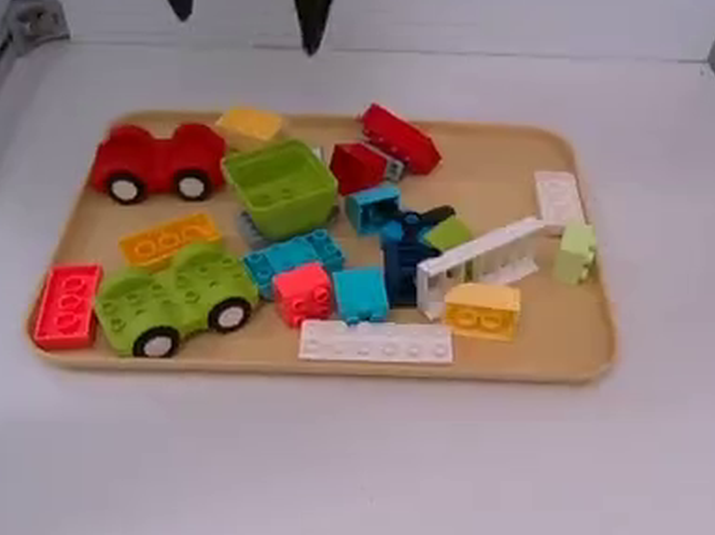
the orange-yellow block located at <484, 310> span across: 4.8 centimeters
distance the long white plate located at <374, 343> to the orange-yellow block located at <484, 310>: 7.4 centimeters
